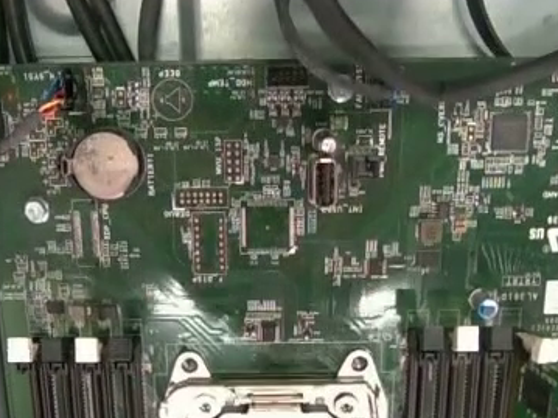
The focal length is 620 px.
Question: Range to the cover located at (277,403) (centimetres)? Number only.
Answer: 19.9

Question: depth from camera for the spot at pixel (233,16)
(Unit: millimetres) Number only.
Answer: 197

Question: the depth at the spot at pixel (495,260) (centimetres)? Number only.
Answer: 19.9

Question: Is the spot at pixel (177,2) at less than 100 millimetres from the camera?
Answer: no

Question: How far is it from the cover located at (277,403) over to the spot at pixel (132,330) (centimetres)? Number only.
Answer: 5.3

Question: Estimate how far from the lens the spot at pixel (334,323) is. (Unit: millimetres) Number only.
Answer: 200

